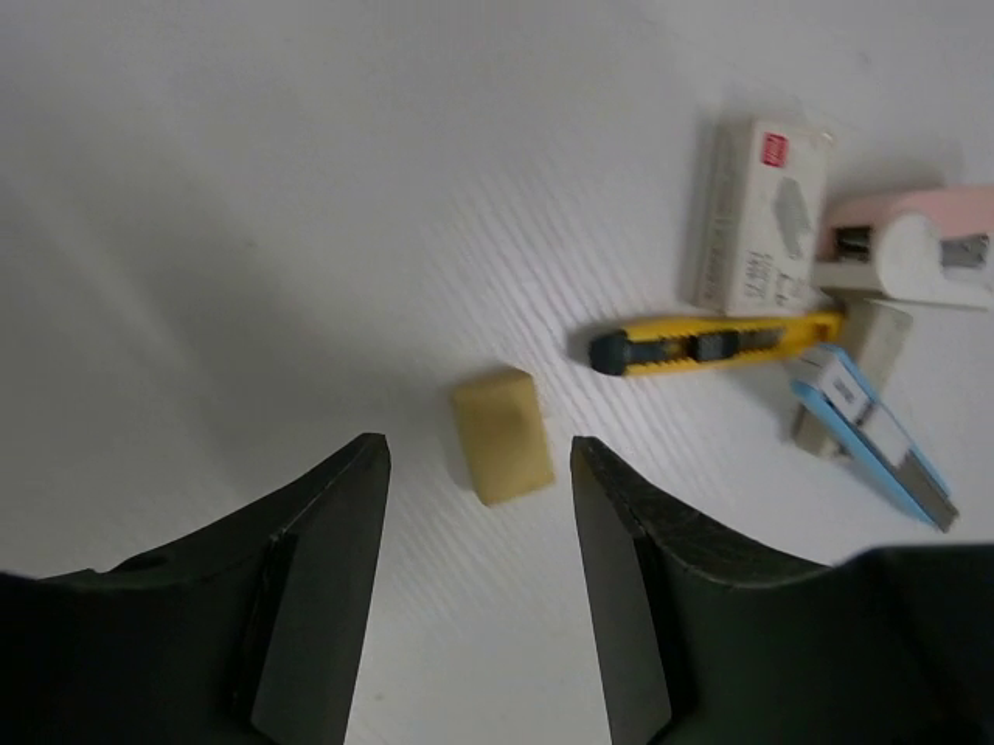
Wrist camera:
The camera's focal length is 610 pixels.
Q: Would you mind estimating how wide the tan eraser at (x=499, y=418) is (millimetres)?
A: Approx. 23 mm.
Q: How long is the tan eraser at (x=499, y=418) (millimetres)?
A: Approx. 34 mm.
Q: The pink stapler is how far from the camera (millimetres)?
A: Approx. 179 mm.
